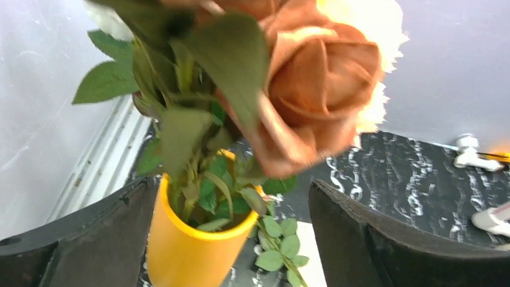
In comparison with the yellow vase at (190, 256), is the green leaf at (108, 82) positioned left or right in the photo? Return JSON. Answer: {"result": "left"}
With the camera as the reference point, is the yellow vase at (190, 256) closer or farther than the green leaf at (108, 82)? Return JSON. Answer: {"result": "farther"}
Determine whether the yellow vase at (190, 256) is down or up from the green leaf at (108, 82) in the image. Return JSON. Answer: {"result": "down"}
